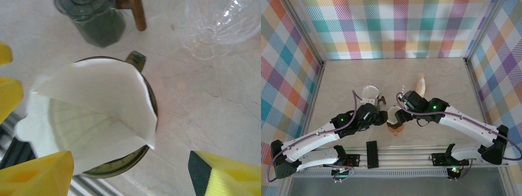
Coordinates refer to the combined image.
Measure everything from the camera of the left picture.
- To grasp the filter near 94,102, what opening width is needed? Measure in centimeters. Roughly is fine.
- 11 cm.
